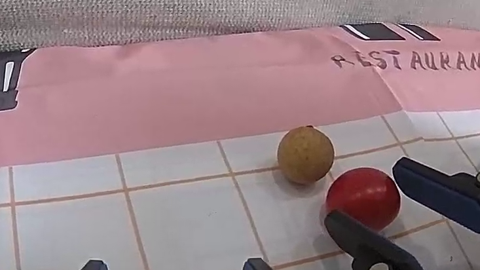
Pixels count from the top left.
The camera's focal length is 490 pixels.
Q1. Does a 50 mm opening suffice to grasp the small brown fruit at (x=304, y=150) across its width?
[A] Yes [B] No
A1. [A]

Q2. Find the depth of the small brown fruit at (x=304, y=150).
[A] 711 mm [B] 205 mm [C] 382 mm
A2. [B]

